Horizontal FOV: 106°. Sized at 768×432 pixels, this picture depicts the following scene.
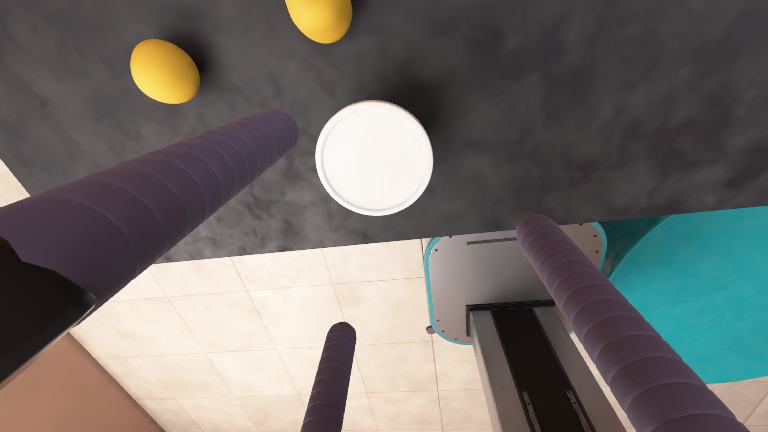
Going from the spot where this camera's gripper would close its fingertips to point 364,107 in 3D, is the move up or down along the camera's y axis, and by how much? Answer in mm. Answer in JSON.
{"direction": "up", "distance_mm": 98}

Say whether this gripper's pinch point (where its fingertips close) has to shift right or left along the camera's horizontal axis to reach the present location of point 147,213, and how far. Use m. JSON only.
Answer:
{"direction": "left", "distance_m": 0.038}

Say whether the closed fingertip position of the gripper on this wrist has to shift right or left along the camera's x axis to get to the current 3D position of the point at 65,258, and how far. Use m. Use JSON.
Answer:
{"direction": "left", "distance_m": 0.039}

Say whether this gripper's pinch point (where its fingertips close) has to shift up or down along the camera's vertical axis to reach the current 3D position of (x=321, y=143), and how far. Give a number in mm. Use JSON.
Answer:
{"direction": "up", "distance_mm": 73}

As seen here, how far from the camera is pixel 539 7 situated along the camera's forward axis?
0.26m

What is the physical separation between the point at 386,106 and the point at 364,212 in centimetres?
9.9

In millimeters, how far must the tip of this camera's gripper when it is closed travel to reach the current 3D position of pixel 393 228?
234

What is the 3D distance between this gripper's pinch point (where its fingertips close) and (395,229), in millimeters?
235

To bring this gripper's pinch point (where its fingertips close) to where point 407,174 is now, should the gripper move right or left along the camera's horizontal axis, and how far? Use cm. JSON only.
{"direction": "right", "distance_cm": 2.0}

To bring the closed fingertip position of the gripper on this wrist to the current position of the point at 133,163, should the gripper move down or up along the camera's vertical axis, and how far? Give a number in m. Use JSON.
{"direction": "up", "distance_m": 0.020}

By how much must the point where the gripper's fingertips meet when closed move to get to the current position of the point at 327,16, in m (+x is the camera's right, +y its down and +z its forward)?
(-0.045, -0.168, 0.088)

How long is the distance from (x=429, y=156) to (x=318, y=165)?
0.323ft

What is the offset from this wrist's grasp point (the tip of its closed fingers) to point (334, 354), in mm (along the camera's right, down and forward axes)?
(-26, 58, 4)

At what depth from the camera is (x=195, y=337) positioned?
148.5 cm

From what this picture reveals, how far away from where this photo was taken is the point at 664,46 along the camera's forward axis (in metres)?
0.26

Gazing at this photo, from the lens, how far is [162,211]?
48mm

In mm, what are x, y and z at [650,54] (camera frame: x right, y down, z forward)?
(245, -149, 267)

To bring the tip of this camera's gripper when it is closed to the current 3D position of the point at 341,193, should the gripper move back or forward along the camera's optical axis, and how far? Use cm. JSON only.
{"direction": "forward", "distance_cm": 13.3}

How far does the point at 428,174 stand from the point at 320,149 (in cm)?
9.7

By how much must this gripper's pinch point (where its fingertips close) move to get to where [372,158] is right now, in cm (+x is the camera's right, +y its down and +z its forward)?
(-1.1, -6.1, 11.5)
